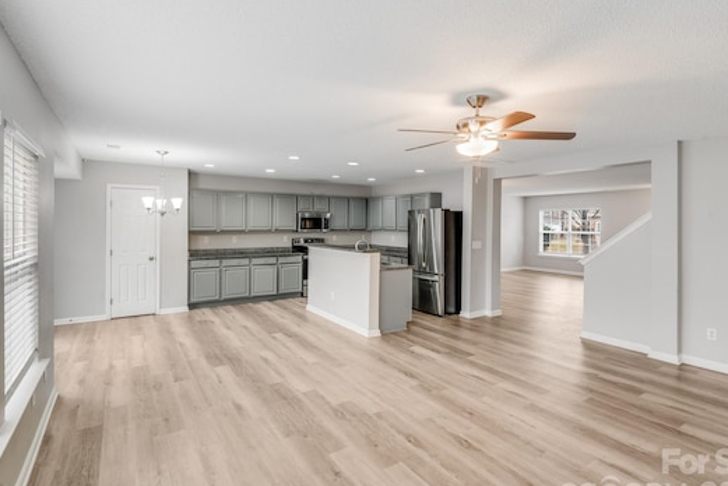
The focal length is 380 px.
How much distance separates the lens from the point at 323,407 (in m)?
3.12

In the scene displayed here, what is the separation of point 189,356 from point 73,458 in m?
1.88

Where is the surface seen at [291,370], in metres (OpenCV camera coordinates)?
(-0.74, 1.30, 3.87)

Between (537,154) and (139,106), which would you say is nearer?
(139,106)

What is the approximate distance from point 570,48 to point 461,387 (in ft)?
9.25

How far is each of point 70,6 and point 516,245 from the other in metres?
12.4

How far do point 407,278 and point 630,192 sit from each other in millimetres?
7910

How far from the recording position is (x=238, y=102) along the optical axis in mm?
2953

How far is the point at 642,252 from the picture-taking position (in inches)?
183

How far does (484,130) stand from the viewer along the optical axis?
2.76 m

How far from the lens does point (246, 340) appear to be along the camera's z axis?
191 inches

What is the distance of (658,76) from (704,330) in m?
3.24

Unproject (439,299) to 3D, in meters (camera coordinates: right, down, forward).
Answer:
(1.23, 0.92, 6.21)

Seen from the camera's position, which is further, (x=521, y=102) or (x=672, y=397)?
(x=672, y=397)

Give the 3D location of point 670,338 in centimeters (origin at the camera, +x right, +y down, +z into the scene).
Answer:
(344, 107, 433)

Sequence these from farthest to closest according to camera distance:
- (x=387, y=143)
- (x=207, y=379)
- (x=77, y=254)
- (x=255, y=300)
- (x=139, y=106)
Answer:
1. (x=255, y=300)
2. (x=77, y=254)
3. (x=387, y=143)
4. (x=207, y=379)
5. (x=139, y=106)

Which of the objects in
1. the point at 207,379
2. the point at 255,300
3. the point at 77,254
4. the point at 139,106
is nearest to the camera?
the point at 139,106

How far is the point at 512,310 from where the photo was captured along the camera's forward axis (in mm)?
6811

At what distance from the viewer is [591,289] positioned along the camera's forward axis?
511cm

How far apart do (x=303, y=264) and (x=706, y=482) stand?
249 inches

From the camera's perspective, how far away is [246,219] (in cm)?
735

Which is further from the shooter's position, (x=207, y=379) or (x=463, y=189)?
(x=463, y=189)

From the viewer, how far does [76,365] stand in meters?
3.95
